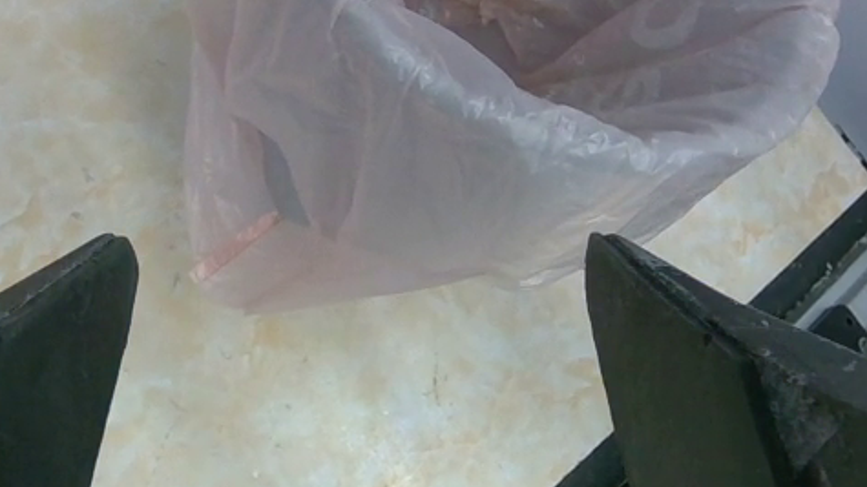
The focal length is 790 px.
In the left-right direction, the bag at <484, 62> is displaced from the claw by 4.0 cm to the right.
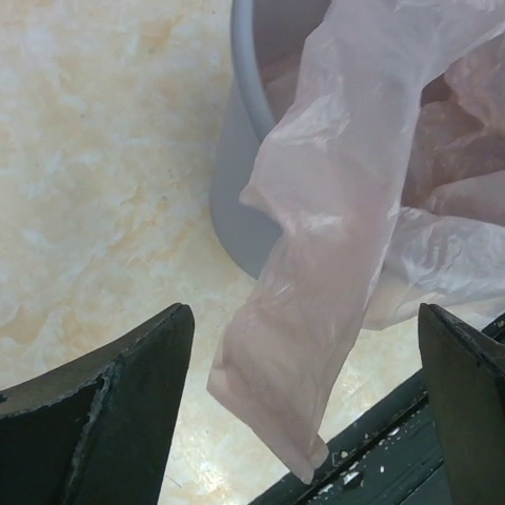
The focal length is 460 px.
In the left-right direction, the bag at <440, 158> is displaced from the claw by 9.8 cm to the right.
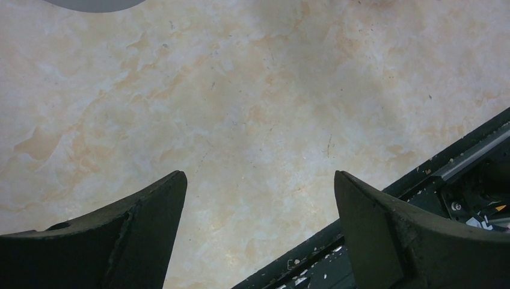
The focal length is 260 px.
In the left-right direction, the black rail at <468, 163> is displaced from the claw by 33.8 cm to the right.
